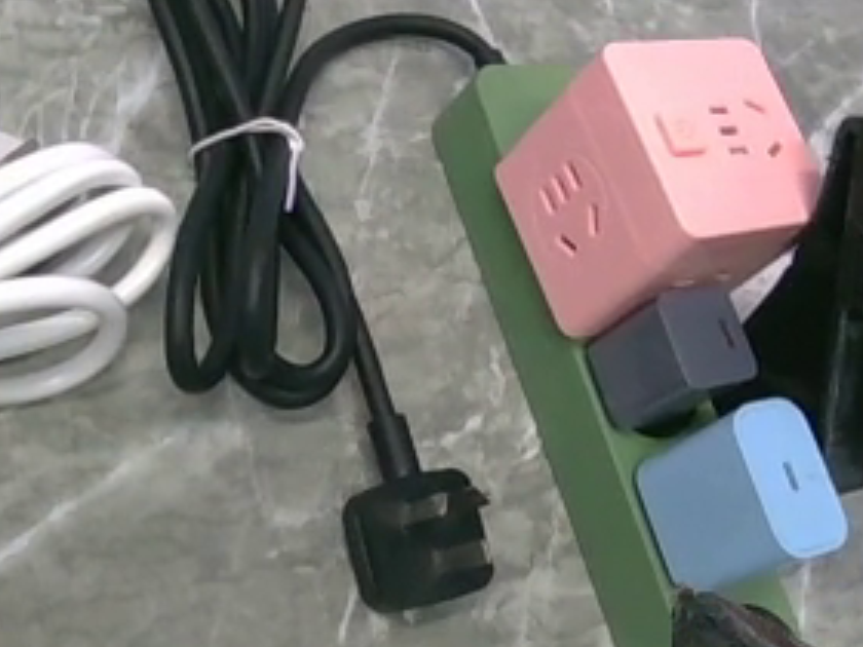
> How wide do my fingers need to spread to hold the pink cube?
8.1 cm
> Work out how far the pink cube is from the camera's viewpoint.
30.6 cm
